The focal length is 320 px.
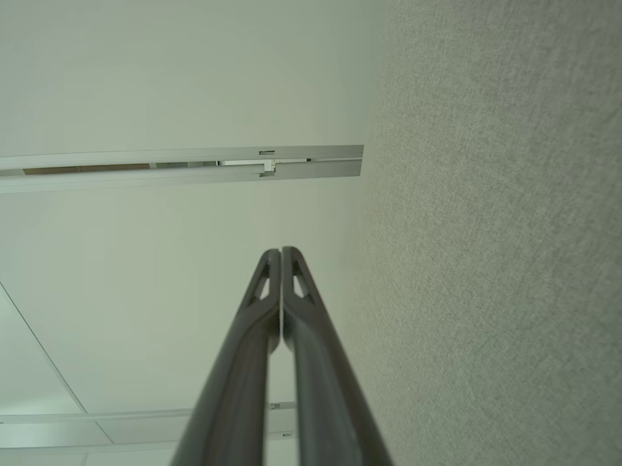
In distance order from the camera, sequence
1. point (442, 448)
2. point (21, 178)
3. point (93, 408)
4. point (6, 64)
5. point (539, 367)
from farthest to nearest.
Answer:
point (93, 408), point (21, 178), point (6, 64), point (442, 448), point (539, 367)

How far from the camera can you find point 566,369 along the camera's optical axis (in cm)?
15.3

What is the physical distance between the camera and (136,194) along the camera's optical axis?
0.717 m

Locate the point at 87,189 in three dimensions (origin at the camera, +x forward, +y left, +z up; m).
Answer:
(0.690, 0.525, 0.103)

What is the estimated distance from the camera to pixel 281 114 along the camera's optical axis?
67.7 centimetres

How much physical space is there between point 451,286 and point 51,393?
1440 mm

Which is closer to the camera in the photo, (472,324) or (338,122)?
(472,324)

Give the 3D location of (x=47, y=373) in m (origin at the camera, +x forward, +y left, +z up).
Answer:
(0.983, 0.909, -0.490)

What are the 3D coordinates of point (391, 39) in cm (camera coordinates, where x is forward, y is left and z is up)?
(31.9, -7.7, 18.9)

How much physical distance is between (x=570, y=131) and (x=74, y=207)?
88.6 centimetres

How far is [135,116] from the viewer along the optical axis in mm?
632

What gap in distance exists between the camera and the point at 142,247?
2.602ft

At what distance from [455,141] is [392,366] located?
221 millimetres

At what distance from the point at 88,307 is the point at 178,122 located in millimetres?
633

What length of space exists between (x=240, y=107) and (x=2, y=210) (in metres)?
0.640

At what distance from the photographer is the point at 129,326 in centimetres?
93.3

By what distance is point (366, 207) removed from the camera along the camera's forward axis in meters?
0.405

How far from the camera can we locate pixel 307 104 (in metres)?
0.675

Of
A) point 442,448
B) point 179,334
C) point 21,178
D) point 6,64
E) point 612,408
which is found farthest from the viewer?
point 179,334

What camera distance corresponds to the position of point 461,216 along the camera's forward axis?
8.54 inches

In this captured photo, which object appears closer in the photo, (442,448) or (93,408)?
(442,448)

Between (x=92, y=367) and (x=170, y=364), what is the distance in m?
0.267

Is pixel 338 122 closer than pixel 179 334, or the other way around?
pixel 338 122
